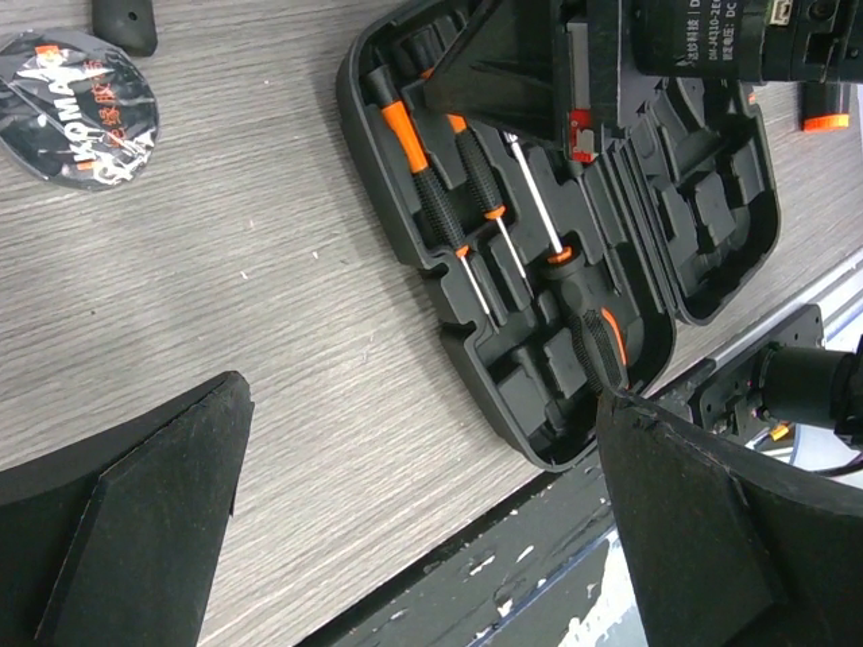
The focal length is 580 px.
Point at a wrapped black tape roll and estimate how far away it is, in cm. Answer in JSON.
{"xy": [66, 93], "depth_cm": 20.0}
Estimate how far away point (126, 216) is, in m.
0.230
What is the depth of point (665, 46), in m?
0.179
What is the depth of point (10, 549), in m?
0.064
